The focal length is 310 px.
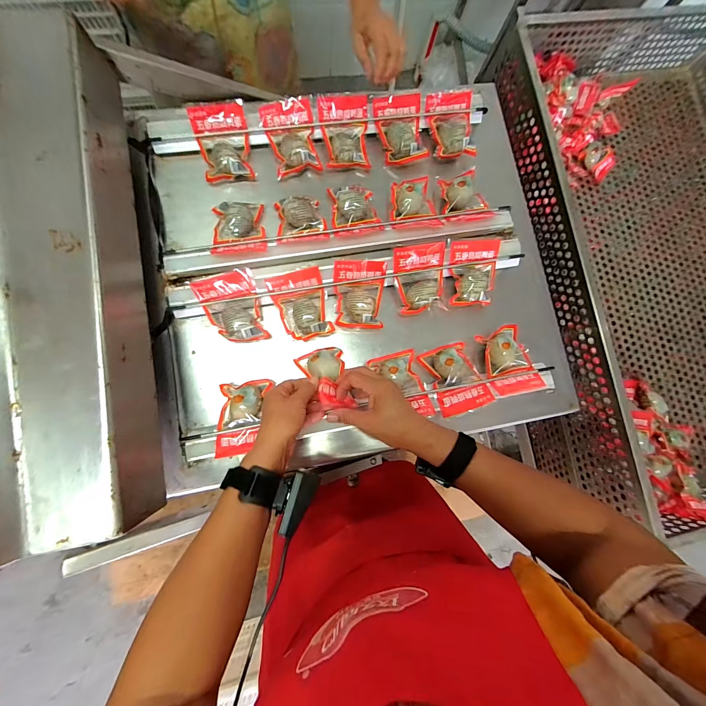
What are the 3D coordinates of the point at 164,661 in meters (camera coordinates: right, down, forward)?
(-0.147, 0.241, 0.238)

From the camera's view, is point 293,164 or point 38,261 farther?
point 293,164

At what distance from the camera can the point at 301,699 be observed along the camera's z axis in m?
0.20

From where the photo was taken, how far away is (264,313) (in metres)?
0.54

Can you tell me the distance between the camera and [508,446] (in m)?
1.13

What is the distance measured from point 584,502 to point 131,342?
1.805ft

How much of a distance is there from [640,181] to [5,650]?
2.47 meters

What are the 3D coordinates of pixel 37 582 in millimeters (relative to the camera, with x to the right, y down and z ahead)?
(-1106, 804, 1073)

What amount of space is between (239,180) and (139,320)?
11.95 inches

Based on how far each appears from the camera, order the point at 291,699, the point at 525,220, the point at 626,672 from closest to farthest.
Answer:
1. the point at 626,672
2. the point at 291,699
3. the point at 525,220

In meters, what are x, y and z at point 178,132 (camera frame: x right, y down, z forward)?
(-0.306, -0.386, 0.536)

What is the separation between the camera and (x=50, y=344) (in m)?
0.34

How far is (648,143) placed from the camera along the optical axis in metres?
0.83

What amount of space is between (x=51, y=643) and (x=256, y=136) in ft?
5.89

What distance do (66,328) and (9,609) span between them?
4.678 feet

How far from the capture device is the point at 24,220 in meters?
0.35

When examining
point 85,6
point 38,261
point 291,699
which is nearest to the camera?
point 291,699

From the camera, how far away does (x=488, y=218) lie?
1.753 ft

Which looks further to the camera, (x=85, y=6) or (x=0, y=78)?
(x=85, y=6)

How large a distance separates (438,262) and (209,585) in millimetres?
519

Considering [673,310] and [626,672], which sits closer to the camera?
[626,672]

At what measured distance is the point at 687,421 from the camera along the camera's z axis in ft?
2.44

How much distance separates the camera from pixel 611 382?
0.57m
